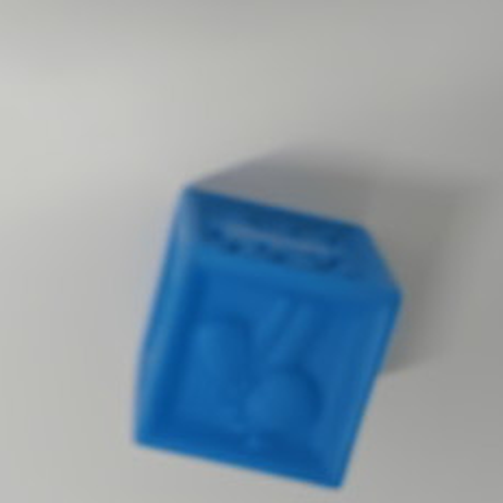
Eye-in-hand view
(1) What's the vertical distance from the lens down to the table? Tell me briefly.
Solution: The camera is at 29 cm.
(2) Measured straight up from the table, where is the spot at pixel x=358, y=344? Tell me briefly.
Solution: It's 5 cm up.
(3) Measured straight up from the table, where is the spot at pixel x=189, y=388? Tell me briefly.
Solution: It's 5 cm up.
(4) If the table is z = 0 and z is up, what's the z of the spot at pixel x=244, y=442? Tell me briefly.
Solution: Its height is 5 cm.
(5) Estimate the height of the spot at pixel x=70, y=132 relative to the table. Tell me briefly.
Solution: It's 0 cm up.
